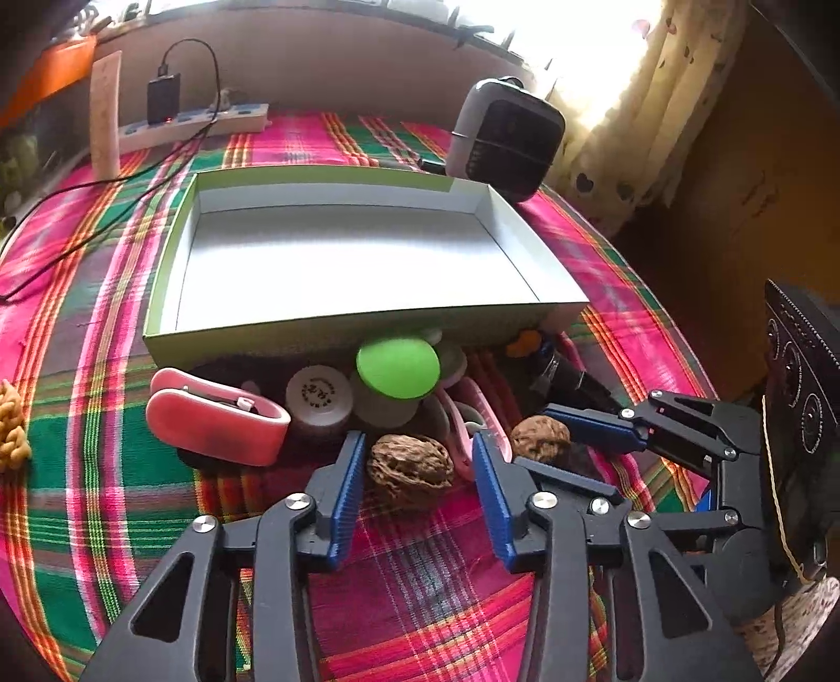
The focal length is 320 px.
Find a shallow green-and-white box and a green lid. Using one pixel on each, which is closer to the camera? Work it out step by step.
Shallow green-and-white box: at (278, 259), depth ~ 17.4 cm
Green lid: at (400, 368), depth ~ 12.2 cm
Comparison: 12.2 < 17.4
Closer: green lid
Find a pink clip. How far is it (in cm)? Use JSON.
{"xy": [185, 415], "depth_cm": 7.3}
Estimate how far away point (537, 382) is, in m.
0.17
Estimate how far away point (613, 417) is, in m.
0.14
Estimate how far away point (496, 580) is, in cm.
11.0
